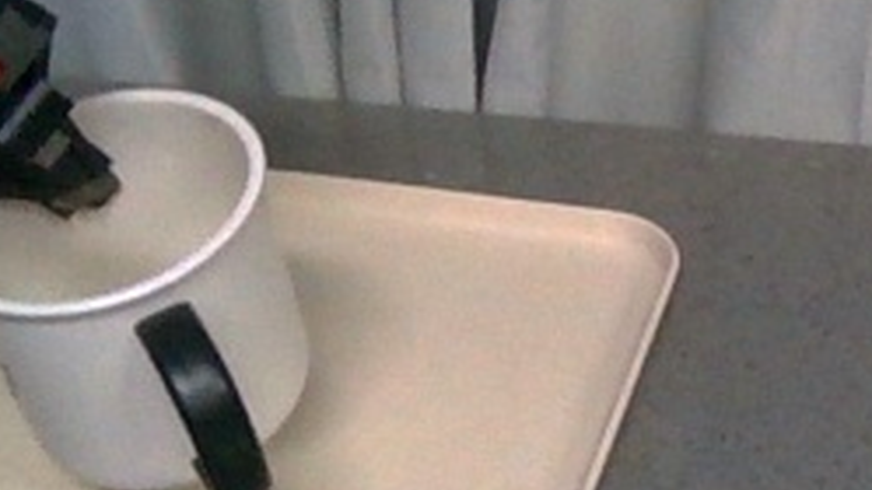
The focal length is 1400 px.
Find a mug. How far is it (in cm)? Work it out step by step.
Position in the image: (145, 330)
Edges: (20, 397), (268, 234)
Apparent size = sqrt((268 - 20)^2 + (397 - 234)^2) = 297 px
True size ≈ 8.8 cm
Distance from the camera = focal length * true size / apparent size = 1400 * 8.8 / 297 = 41.5 cm
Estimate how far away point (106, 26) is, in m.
0.699
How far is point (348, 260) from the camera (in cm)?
58.2
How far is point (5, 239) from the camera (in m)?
0.433
